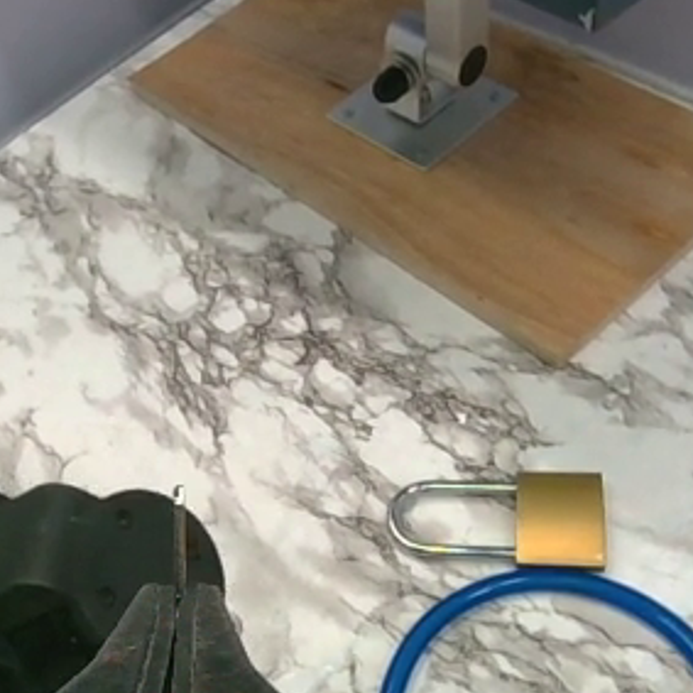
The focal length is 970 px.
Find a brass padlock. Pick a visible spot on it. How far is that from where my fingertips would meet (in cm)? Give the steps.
Where the fingertips would meet: at (182, 607), depth ≈ 14.9 cm
Brass padlock: at (561, 505), depth ≈ 51.5 cm
Ahead = object depth − fingertip depth = 51.5 − 14.9 = 36.6 cm
Right of the fingertips ≈ 18.9 cm
Down from the fingertips ≈ -0.6 cm
Distance = √(ahead² + right² + down²) = √(36.6² + 18.9² + (-0.6)²) = 41.2 cm
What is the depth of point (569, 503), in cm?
51.5
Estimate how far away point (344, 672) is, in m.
0.507
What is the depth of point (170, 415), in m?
0.618
